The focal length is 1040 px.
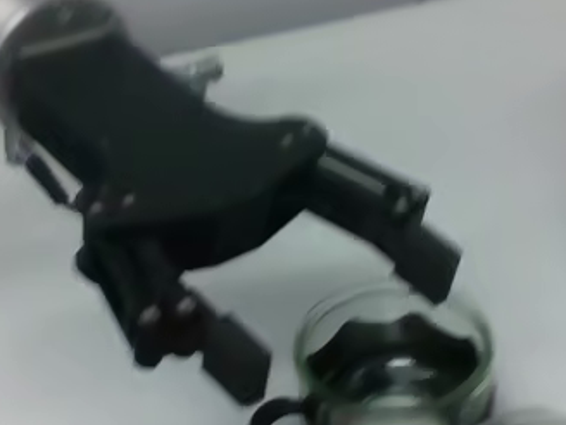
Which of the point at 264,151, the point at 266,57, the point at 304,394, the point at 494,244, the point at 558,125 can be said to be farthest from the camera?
the point at 266,57

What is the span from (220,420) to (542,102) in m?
0.28

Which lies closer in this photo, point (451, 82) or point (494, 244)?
point (494, 244)

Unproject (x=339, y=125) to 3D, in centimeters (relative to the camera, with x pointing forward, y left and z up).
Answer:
(60.2, -3.2, 5.0)

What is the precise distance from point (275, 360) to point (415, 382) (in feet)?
0.21

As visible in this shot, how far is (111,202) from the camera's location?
29.9cm

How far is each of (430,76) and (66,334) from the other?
0.28 m

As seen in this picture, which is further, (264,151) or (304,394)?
(304,394)

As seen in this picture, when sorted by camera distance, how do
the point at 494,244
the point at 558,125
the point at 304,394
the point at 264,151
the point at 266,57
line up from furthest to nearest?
the point at 266,57 → the point at 558,125 → the point at 494,244 → the point at 304,394 → the point at 264,151

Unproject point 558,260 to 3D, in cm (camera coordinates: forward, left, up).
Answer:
(48.0, -12.5, -2.2)

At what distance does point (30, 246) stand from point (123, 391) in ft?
0.43

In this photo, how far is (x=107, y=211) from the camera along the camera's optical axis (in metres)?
0.30

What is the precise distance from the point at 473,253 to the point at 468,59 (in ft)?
0.64

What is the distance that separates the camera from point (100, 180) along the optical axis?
1.013 feet

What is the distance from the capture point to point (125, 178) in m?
0.31

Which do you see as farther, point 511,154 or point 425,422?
point 511,154

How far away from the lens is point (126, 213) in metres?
0.30

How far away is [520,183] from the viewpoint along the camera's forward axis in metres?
0.53

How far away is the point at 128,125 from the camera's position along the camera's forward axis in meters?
0.32

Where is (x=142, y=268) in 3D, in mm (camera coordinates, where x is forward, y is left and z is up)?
(296, 40, -16)

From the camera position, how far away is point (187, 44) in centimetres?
73.1

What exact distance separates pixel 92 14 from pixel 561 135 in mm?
301

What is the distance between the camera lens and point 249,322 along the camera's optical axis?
18.50 inches
